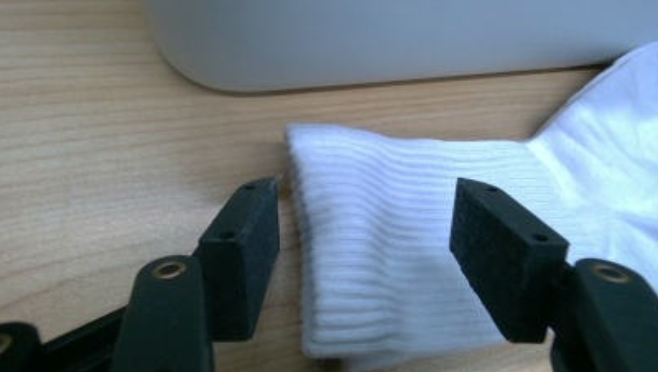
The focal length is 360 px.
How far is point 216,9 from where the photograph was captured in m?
0.128

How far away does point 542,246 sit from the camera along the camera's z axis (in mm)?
71

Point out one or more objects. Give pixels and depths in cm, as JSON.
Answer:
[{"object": "cuff", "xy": [369, 259], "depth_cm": 12.9}]

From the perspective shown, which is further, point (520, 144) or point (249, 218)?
point (520, 144)

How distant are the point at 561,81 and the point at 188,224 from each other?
0.259 m

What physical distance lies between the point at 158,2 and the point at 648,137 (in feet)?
0.905

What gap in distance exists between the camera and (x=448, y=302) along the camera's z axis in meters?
0.134

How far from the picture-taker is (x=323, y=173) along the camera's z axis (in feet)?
0.464

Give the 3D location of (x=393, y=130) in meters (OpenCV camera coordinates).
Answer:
(0.036, -0.030, 0.196)

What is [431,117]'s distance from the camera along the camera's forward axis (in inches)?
8.12

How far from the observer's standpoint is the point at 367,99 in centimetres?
19.8

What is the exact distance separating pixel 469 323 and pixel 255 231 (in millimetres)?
94

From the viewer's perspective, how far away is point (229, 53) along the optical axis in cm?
14.9

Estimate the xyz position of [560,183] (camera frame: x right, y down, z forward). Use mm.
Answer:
(129, -1, 197)

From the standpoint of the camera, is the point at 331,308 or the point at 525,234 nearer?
the point at 525,234

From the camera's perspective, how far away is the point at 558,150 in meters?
0.205

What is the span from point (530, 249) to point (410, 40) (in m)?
0.128

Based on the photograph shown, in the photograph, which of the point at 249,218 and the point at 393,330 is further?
the point at 393,330
